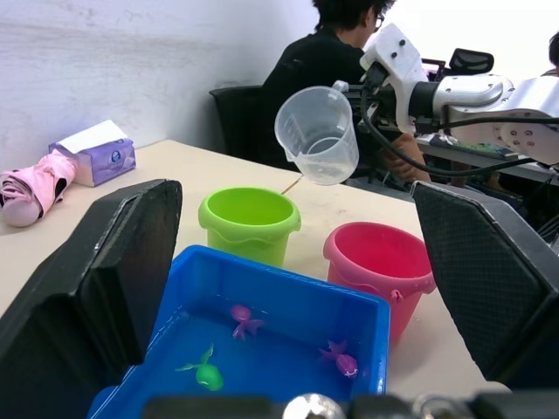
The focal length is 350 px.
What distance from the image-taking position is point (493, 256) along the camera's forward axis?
0.215ft

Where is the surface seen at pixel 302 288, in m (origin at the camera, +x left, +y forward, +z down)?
(-0.022, 0.298, 0.070)

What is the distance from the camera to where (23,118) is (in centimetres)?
57.8

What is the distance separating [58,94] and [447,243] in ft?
2.41

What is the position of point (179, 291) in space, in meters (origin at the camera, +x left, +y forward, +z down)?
(0.087, 0.309, 0.076)

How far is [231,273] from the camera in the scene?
0.32 m

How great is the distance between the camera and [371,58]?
354mm

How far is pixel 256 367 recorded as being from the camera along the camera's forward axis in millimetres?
284

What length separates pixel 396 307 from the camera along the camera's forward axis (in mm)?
300

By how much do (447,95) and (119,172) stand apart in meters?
0.57

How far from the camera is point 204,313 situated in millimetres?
333

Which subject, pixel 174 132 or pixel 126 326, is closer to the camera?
pixel 126 326

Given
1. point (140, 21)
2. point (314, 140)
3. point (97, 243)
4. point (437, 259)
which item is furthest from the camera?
point (140, 21)

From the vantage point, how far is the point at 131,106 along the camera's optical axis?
0.78 meters

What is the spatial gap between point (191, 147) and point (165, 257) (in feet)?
2.65

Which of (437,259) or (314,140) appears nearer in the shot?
(437,259)

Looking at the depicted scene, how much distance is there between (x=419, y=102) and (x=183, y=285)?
29.3 centimetres
